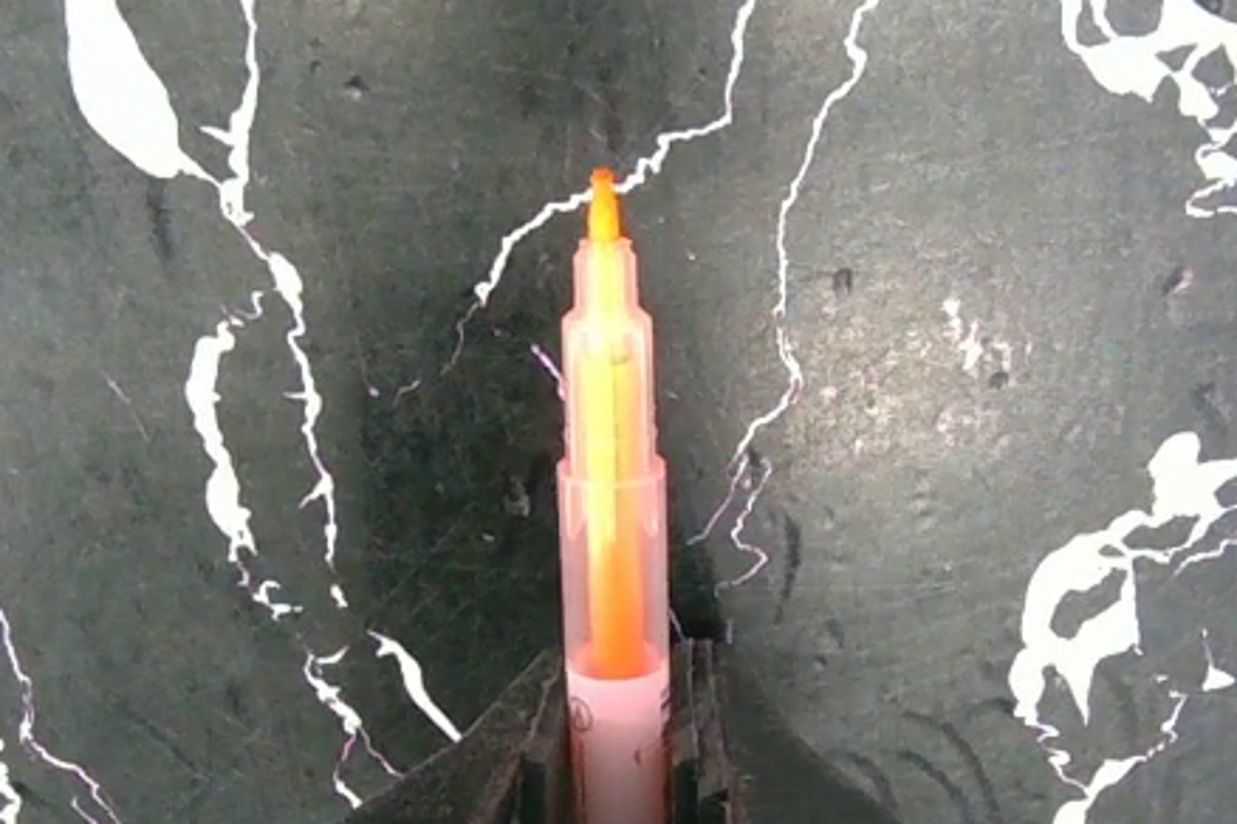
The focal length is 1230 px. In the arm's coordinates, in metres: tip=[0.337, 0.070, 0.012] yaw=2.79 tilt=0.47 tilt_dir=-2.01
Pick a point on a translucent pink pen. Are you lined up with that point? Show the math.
Translucent pink pen: pixel (617, 526)
Going straight down, the gripper lands at: (628, 667)
Gap right in the image: about -0.001 m
Gap up in the image: about 0.027 m
Image right, in the arm's axes = (cos(yaw), sin(yaw)) = (cos(2.79), sin(2.79)) = (-0.939, 0.344)
Image up, in the arm's axes = (-sin(yaw), cos(yaw)) = (-0.344, -0.939)
Move = gap right * image right + gap up * image up = -0.001 * (-0.939, 0.344) + 0.027 * (-0.344, -0.939) = (-0.008, -0.026) m
Goal = tip + move = (0.337, 0.070) + (-0.008, -0.026) = (0.329, 0.044) m
Distance to move = sqrt((-0.008)^2 + (-0.026)^2) = 0.027 m
Lined up (within 0.02 m)? 0.027 >= 0.02, so no
